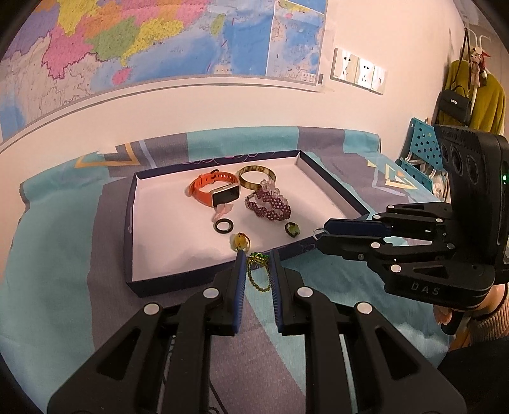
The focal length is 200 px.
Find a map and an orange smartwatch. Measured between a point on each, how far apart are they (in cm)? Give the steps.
Map: at (264, 39), depth ≈ 27.9 cm
Orange smartwatch: at (228, 193), depth ≈ 25.9 cm
Gap in the image plane ≈ 31.0 cm
Depth gap = 27.9 - 25.9 = 2.0 cm
Straight-line distance = √(gap in the image plane² + depth gap²) = √(31.0² + 2.0²) = 31.1 cm
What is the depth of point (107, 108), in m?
0.244
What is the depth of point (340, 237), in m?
0.140
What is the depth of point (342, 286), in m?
0.189
